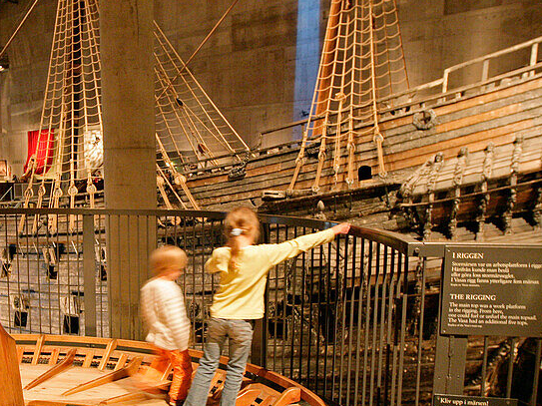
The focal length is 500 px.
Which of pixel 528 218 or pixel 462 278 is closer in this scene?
pixel 462 278

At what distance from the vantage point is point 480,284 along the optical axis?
2.83 metres

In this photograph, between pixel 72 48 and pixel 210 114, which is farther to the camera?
pixel 210 114

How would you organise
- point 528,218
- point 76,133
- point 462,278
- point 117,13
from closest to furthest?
point 462,278, point 117,13, point 528,218, point 76,133

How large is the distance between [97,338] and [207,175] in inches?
336

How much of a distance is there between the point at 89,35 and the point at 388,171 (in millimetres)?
7587

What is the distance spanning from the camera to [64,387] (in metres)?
3.39

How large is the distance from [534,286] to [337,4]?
1002 centimetres

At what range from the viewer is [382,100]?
11.0m

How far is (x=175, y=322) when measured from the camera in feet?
9.56

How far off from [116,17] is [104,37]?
0.93 feet

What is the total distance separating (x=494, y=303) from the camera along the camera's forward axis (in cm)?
284

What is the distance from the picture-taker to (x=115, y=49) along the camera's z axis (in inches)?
240

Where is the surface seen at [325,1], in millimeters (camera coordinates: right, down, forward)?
(1273, -5128, 13513)

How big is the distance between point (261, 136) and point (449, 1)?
513 cm

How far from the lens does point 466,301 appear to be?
284 centimetres

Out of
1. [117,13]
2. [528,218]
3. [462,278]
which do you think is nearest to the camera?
[462,278]

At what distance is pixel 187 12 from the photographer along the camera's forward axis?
1496 centimetres

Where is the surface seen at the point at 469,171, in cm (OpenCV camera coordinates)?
(352, -54, 990)

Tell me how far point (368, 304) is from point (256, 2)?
1255 cm

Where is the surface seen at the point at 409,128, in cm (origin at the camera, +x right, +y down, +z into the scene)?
(272, -149, 1092)

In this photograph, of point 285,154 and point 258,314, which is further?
point 285,154

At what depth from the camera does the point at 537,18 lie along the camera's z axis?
37.8ft
